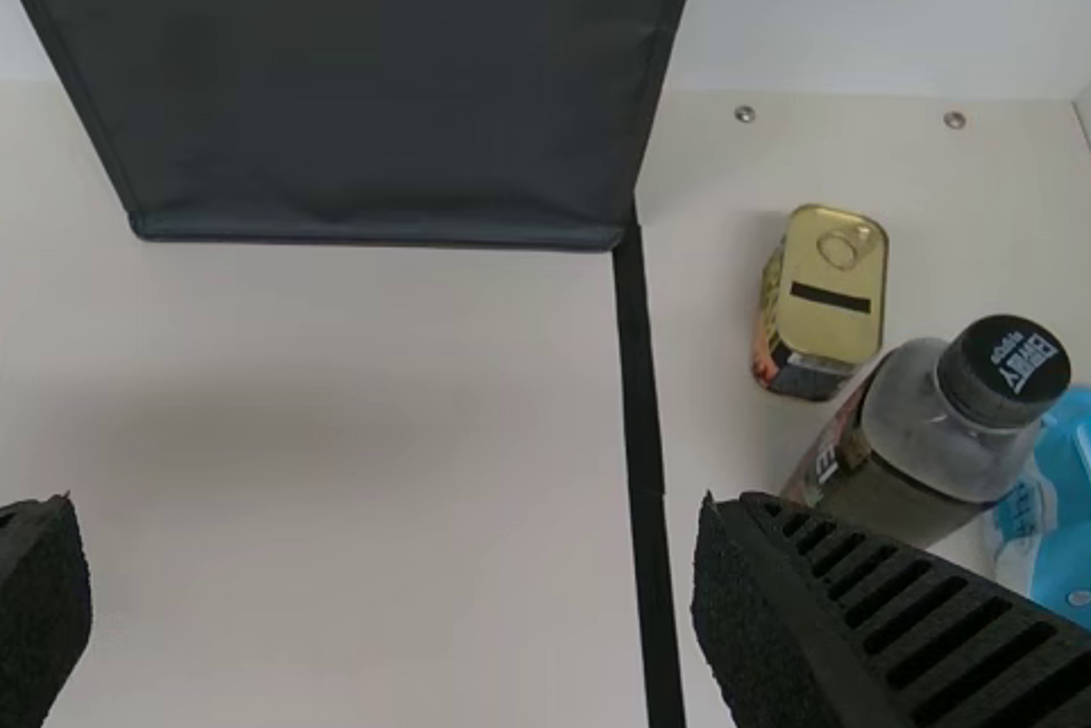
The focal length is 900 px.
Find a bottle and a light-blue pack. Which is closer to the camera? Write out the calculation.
Bottle: pixel (924, 447), depth ≈ 34.5 cm
Light-blue pack: pixel (1080, 538), depth ≈ 41.5 cm
Comparison: 34.5 < 41.5
Answer: bottle
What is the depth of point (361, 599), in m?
0.450
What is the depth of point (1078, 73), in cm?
58.7
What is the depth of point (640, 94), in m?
0.440
